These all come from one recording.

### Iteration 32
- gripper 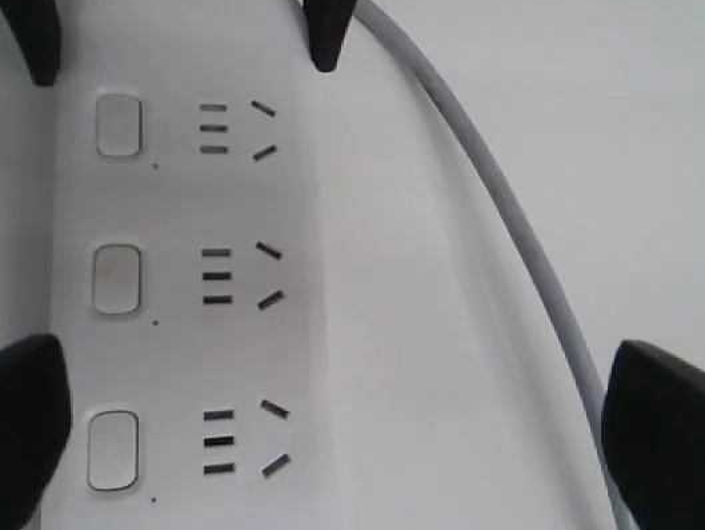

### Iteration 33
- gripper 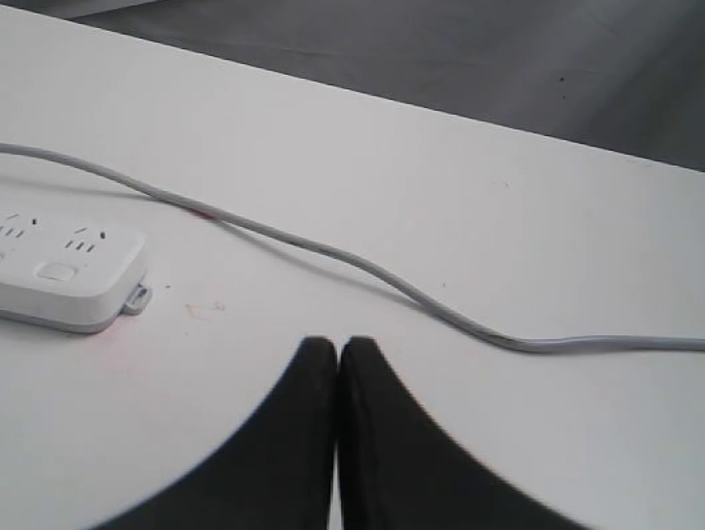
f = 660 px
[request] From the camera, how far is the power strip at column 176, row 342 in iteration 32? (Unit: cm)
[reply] About 16.8 cm from the camera.
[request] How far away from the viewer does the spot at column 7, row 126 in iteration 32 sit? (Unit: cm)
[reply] The spot at column 7, row 126 in iteration 32 sits about 19.1 cm away.
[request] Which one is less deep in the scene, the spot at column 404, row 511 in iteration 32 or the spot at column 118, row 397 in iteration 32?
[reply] The spot at column 118, row 397 in iteration 32, it seems.
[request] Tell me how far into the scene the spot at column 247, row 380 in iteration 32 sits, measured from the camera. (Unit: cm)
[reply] Close to 17.1 cm.
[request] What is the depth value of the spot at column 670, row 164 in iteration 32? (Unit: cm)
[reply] Somewhere near 26.2 cm.
